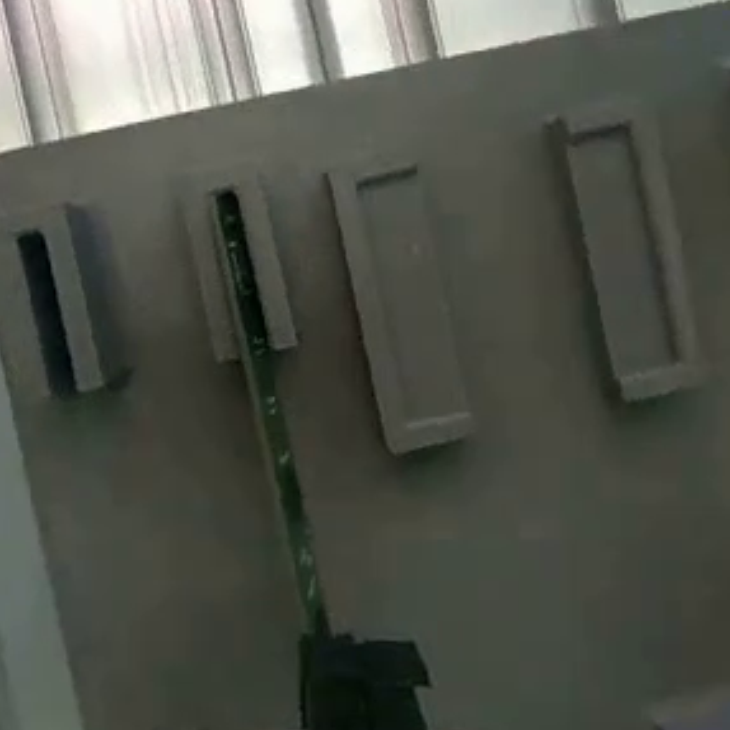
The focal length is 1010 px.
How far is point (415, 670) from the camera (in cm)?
14.5
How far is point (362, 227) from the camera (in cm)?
19.7
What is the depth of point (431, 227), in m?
0.207
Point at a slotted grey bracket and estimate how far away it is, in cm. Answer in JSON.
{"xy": [611, 151], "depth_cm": 20.0}
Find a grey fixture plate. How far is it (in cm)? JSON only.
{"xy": [593, 535], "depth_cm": 21.0}
